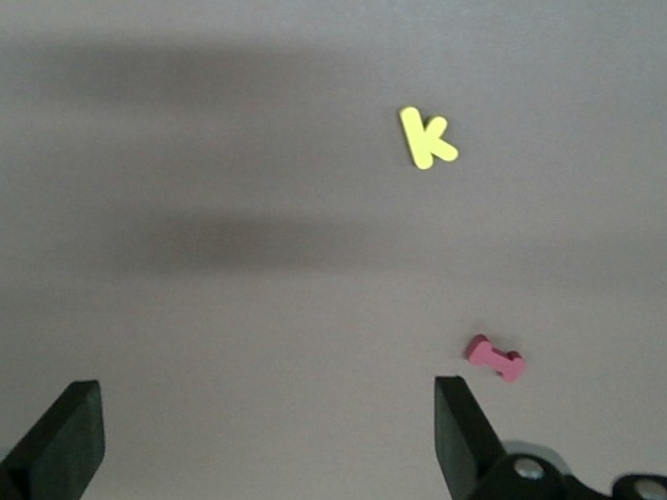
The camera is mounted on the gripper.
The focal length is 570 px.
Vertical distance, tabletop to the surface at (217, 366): 0.0 inches.
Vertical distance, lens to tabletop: 11.4 inches.
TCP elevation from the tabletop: 5.7 inches.
